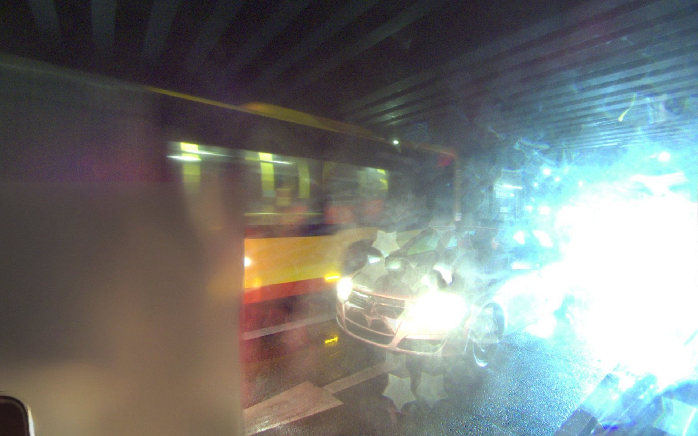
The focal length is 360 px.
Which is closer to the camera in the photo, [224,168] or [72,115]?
[72,115]

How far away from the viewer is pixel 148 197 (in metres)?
4.00

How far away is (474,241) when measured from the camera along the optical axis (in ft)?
17.7

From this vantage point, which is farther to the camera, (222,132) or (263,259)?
(263,259)

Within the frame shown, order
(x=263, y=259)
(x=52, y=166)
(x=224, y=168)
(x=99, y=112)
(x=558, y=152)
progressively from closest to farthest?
(x=52, y=166) → (x=99, y=112) → (x=263, y=259) → (x=224, y=168) → (x=558, y=152)

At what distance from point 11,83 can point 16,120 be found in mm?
322

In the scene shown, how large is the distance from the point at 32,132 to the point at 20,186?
491 mm

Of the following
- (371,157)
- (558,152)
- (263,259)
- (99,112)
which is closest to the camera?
(99,112)

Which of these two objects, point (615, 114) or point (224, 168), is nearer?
point (224, 168)

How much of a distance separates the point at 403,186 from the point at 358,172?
1627 millimetres

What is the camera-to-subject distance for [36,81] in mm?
3381

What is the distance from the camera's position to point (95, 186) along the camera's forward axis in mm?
3667

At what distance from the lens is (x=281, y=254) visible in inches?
201

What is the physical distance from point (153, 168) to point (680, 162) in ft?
267

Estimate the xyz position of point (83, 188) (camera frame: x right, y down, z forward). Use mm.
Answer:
(-2501, -237, 3452)

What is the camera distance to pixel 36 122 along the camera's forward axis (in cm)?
337

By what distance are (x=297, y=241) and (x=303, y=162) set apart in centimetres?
288

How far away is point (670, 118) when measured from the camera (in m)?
14.3

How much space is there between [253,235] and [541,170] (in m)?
69.7

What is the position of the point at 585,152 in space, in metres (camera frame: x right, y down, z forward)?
(14.57, -3.58, 21.76)

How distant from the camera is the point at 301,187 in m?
6.13

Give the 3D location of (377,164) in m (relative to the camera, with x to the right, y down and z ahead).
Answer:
(0.59, -0.87, 6.56)

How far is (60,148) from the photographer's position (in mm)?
3485
